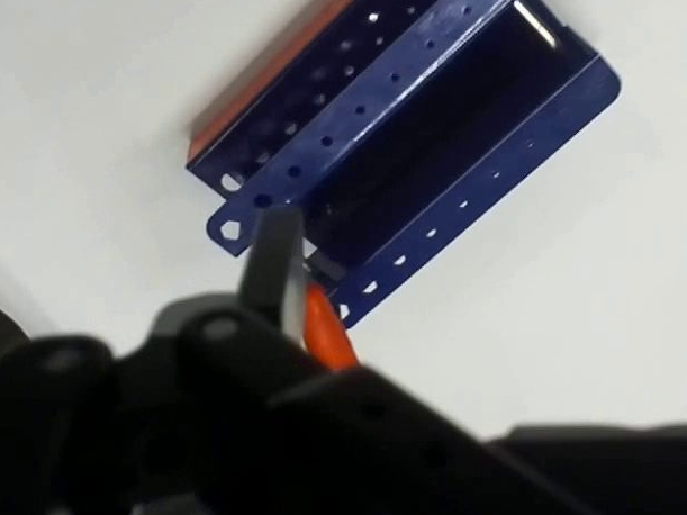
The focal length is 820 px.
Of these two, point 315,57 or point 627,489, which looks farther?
point 315,57

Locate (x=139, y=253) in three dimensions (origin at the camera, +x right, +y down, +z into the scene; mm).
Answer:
(-112, -3, 466)

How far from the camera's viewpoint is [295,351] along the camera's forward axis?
109 millimetres

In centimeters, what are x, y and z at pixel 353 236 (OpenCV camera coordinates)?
(0.5, -1.1, 40.9)

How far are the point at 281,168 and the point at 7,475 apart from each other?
0.944ft

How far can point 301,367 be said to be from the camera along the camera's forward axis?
0.336ft

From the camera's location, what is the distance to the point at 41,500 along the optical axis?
0.084 m

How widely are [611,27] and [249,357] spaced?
0.365 m

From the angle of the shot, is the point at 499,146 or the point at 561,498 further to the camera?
the point at 499,146

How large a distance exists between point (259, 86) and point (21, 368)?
0.307 meters

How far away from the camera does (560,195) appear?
0.463m

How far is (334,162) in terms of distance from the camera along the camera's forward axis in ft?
1.213

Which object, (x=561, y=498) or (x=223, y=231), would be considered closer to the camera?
(x=561, y=498)

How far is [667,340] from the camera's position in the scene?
518 mm

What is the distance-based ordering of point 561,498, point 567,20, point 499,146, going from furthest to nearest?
1. point 567,20
2. point 499,146
3. point 561,498

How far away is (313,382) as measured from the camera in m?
0.095

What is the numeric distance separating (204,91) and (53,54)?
0.241 ft

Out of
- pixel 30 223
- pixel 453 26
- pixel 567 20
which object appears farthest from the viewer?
pixel 30 223

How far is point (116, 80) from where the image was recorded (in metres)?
0.417

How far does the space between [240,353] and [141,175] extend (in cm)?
35.1

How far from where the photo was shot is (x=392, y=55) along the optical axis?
344 mm

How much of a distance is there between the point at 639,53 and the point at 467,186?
0.422 feet

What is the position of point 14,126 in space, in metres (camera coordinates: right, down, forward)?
(-0.166, -0.067, 0.428)
